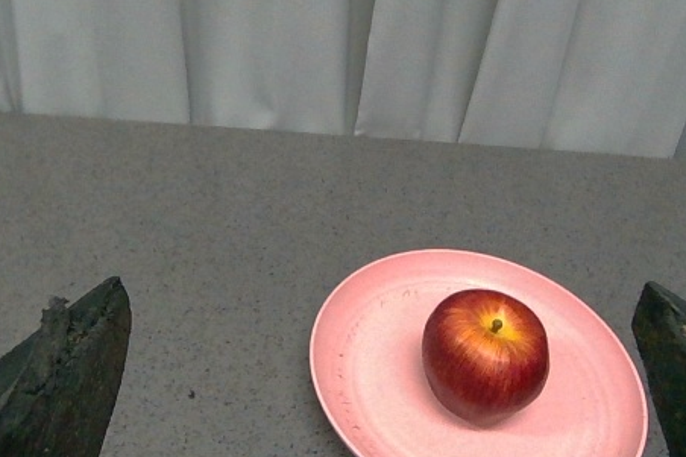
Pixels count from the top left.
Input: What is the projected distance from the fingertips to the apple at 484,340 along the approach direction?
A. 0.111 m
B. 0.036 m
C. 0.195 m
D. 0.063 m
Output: C
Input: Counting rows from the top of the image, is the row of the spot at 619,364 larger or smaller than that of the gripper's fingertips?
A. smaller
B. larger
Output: B
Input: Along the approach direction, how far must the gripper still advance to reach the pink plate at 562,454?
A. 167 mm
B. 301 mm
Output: A
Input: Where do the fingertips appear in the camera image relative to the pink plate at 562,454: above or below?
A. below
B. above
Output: B
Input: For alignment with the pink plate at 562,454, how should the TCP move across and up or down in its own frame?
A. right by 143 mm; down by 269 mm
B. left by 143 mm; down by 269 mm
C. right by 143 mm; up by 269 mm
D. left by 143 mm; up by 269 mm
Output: A
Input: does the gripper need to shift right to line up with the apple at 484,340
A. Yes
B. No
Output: A
